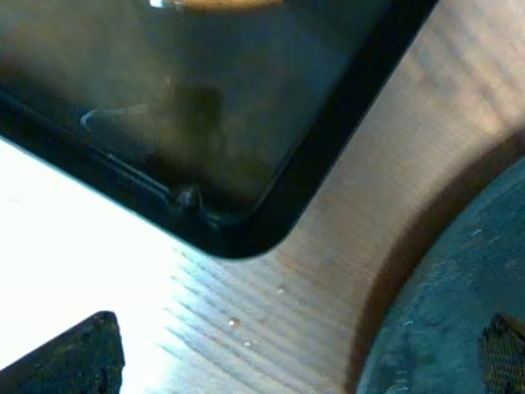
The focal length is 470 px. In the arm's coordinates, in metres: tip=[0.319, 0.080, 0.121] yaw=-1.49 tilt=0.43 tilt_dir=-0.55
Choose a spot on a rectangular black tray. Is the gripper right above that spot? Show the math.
Rectangular black tray: at (235, 235)
Spot straight below the gripper: (229, 215)
Gap right in the picture ≈ 0.002 m
Gap up in the picture ≈ -0.006 m
Picture right, in the arm's axes = (cos(yaw), sin(yaw)) = (cos(-1.49), sin(-1.49)) = (0.081, -0.997)
Picture up, in the arm's axes = (-sin(yaw), cos(yaw)) = (0.997, 0.081)
Move = gap right · picture right + gap up · picture up = 0.002 · (0.081, -0.997) + (-0.006) · (0.997, 0.081) = (-0.006, -0.002) m
Target = tip + move = (0.319, 0.080) + (-0.006, -0.002) = (0.313, 0.078) m
Distance to move = √((-0.006)² + (-0.002)²) = 0.006 m
Lined up (within 0.02 m)? 0.006 < 0.02, so yes
